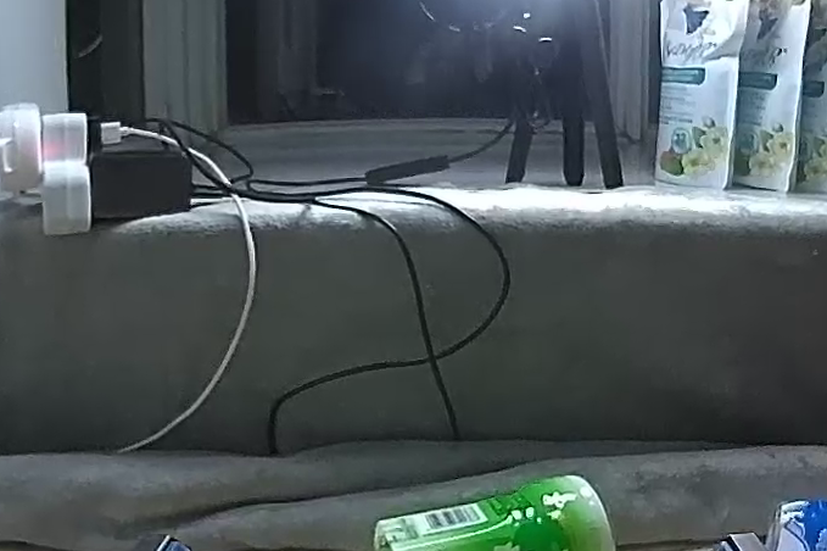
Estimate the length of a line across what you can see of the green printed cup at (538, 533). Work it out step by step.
True size ~ 10.9 cm
Edge pixels: (405, 513), (614, 545)
Size in pixels = sqrt((614 - 405)**2 + (545 - 513)**2) = 211 px
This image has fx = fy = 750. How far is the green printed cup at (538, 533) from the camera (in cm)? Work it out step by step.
Distance from the camera = focal length * true size / size in pixels = 750 * 10.9 / 211 = 38.7 cm
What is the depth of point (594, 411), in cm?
46.4
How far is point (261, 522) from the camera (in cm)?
42.4
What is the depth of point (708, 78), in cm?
56.9
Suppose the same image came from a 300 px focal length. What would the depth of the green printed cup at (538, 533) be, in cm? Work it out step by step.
Distance from the camera = focal length * true size / size in pixels = 300 * 10.9 / 211 = 15.5 cm
